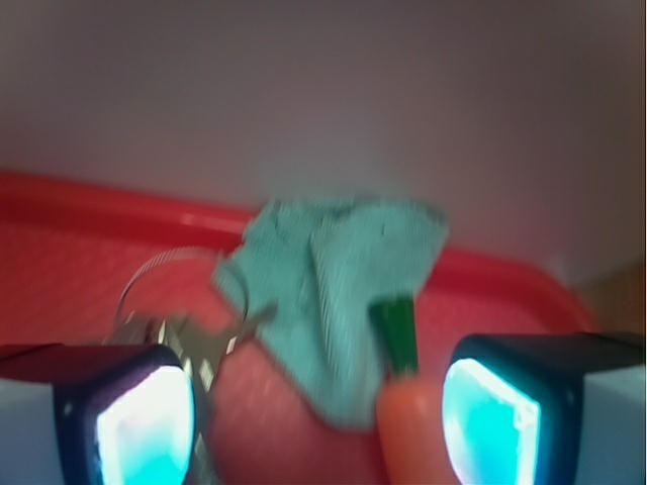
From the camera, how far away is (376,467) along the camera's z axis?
0.160 meters

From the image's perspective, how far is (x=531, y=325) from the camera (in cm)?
20.5

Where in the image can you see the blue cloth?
(339, 293)

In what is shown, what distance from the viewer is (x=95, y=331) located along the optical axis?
15.8 cm

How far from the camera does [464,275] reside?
204 millimetres

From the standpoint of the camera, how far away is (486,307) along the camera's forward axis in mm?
204
